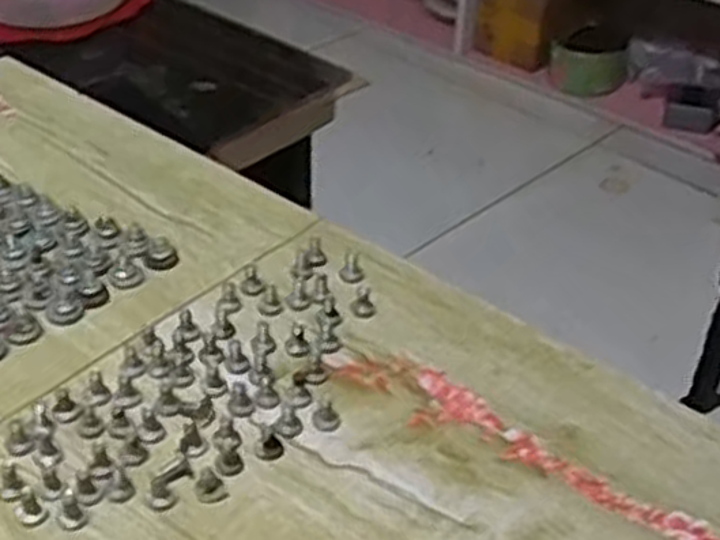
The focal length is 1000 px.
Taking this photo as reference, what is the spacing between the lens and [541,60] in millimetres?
1715

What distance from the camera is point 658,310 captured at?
151.5cm

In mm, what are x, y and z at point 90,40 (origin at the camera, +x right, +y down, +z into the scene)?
(-252, -215, 927)

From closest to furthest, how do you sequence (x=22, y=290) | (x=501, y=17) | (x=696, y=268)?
(x=22, y=290), (x=696, y=268), (x=501, y=17)

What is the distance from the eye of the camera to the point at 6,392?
437mm

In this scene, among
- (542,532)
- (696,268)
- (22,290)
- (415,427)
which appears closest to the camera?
(542,532)

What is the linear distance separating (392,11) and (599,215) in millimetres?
672

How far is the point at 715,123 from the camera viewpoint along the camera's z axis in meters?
1.671

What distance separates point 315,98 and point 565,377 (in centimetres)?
46.5

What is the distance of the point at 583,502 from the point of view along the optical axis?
1.320 ft

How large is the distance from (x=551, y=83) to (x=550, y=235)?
12.71 inches

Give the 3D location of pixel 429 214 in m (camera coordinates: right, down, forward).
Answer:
(0.111, -0.090, 1.617)

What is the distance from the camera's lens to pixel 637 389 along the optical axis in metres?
0.449

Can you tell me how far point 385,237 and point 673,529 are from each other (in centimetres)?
126.7

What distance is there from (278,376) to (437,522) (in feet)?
0.332

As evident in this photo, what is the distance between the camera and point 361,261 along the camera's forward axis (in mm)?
512

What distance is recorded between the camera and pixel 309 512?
39.2 centimetres

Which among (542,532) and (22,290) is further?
(22,290)

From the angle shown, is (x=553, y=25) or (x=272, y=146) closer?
(x=272, y=146)

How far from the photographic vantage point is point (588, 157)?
159.0cm

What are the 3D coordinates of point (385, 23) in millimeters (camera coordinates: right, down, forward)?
(50, -481, 1963)

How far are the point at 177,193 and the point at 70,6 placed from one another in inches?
18.31

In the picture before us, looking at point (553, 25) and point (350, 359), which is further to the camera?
point (553, 25)
